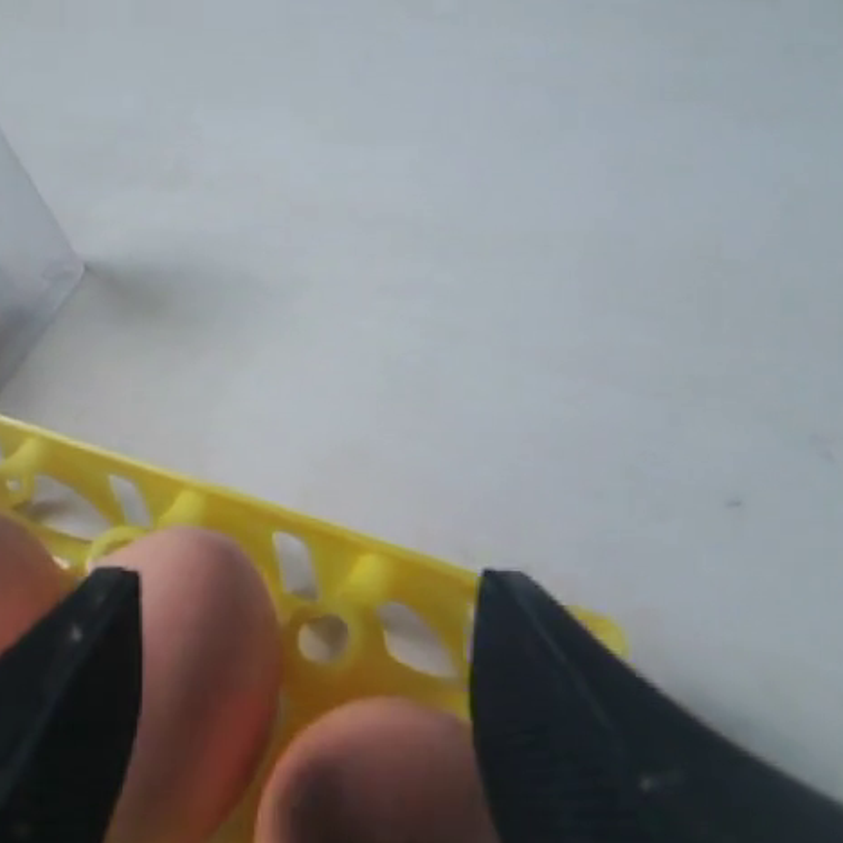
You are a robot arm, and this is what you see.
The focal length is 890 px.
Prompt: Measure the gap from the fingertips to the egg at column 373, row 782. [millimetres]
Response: 27

